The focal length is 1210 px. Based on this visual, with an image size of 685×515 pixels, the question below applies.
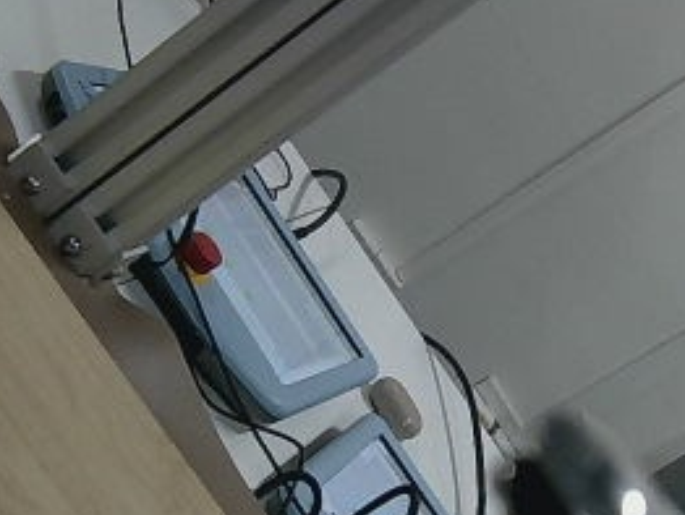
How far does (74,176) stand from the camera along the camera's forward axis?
554 millimetres

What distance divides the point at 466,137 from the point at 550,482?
7.547 feet

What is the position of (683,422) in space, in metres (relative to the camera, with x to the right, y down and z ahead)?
(0.694, 0.334, 2.409)

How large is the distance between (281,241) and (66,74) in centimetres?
22.7

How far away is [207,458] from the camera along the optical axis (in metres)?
0.560

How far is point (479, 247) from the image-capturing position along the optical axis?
8.148ft

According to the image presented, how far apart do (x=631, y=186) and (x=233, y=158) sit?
194.0cm

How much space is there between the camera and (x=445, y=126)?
246.0cm

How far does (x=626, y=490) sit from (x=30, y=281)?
1.214ft

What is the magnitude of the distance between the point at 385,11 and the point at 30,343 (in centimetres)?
19.5

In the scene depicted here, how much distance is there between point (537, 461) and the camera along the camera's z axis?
0.596ft

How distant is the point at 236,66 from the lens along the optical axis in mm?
525

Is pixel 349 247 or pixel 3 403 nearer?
pixel 3 403

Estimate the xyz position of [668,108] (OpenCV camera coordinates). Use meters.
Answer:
(0.627, -0.287, 2.329)

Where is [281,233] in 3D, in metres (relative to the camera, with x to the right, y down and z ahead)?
(-0.051, -0.019, 1.012)

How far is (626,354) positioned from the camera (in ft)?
7.966

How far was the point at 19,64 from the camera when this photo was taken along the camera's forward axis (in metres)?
0.886

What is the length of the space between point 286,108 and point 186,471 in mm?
161

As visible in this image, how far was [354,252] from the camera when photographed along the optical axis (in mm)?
1243
